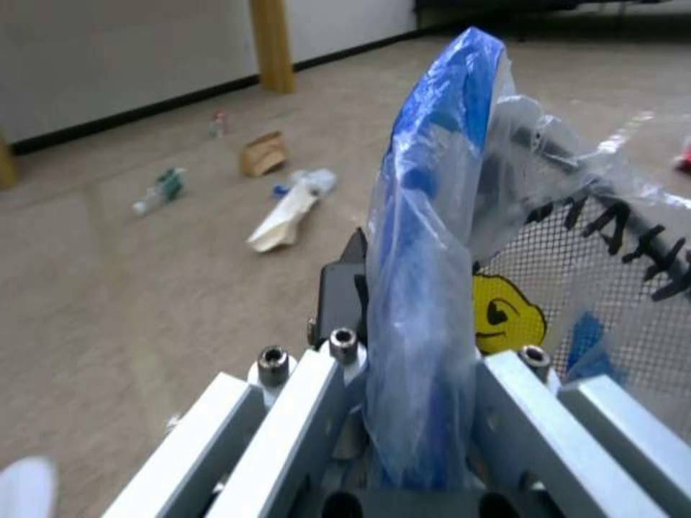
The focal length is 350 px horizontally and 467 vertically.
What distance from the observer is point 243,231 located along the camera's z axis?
3.090ft

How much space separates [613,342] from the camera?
7.16 inches

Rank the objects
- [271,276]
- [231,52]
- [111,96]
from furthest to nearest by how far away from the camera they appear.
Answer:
[231,52] → [111,96] → [271,276]

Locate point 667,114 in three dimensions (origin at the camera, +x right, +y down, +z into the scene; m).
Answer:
(1.127, -0.377, 1.221)

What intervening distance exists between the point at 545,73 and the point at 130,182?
1.973m

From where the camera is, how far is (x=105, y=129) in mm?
1923

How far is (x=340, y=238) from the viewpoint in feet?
2.827

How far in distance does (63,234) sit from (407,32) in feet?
9.269

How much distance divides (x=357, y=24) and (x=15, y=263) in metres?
2.462

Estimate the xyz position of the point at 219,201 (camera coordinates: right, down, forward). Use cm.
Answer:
(-39.7, -13.1, 109.5)

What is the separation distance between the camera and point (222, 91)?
7.356ft

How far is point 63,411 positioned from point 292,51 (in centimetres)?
228.0

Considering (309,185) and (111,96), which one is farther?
(111,96)

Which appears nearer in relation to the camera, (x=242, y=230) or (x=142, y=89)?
(x=242, y=230)

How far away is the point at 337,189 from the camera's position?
1.070m

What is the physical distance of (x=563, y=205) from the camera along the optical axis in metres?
0.170

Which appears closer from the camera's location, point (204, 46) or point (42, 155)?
point (42, 155)

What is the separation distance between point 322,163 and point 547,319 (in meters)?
1.085

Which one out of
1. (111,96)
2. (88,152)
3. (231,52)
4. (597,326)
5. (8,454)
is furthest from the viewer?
(231,52)

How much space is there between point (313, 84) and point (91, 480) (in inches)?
78.13

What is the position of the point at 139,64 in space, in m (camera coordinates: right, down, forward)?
(-1.164, -0.818, 1.959)

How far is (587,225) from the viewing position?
0.172 m

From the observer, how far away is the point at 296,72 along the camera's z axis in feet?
8.229
